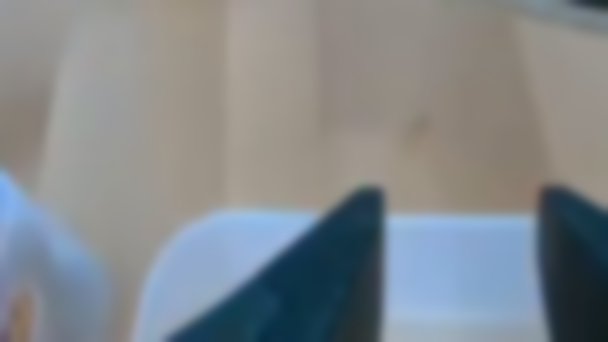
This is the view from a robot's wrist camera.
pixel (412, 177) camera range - 30.4 centimetres
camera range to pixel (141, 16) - 38.9 centimetres
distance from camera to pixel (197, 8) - 38.1 centimetres
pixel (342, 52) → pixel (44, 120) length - 15.5 centimetres
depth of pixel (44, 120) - 37.6 centimetres
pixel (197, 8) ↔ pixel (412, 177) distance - 15.7 centimetres
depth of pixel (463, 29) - 32.8 centimetres
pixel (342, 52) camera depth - 34.2 centimetres
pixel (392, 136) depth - 31.5 centimetres
